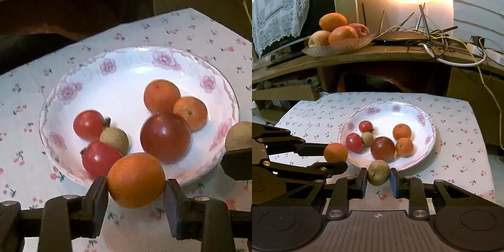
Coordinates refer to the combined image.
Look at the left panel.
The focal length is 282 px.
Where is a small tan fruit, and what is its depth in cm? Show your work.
Location: (114, 140)
Edges: (103, 130), (129, 147)
Apparent span = sqrt((129 - 103)**2 + (147 - 130)**2) = 31 px
Real span ~ 2.7 cm
Depth = focal length * real span / apparent span = 282 * 2.7 / 31 = 24.6 cm
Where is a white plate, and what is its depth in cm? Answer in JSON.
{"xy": [133, 61], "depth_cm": 31.5}
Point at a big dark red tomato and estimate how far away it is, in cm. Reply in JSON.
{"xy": [165, 136], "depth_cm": 22.0}
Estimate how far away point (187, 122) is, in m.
0.24
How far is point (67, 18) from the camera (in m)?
0.42
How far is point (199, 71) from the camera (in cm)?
28.8
